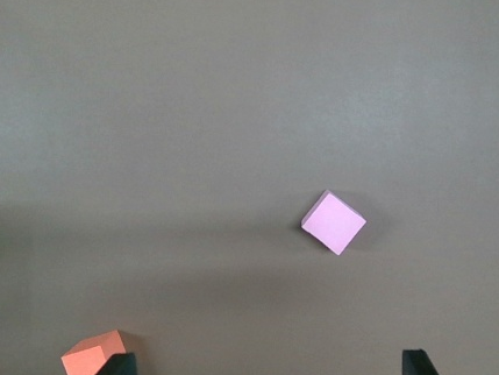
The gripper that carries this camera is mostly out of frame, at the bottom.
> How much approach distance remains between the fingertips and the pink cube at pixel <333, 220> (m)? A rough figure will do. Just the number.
0.43
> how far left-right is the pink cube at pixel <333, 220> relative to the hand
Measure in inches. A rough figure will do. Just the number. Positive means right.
2
